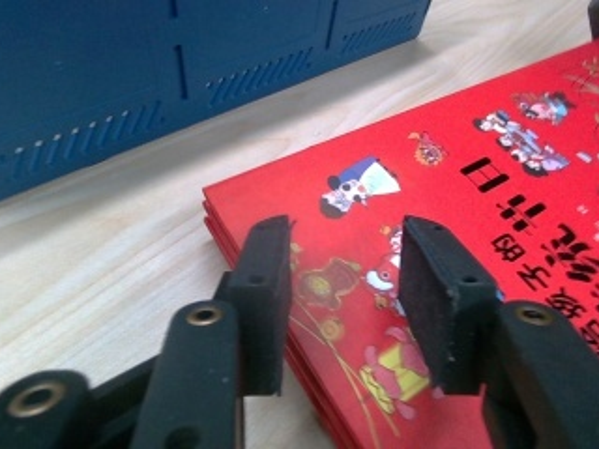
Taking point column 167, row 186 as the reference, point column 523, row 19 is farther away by 0.13 meters.
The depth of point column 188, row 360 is 0.06 meters.
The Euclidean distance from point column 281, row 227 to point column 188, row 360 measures 0.04 meters.
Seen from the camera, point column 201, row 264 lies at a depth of 0.15 meters.
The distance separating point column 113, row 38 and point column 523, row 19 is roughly 0.30 meters.
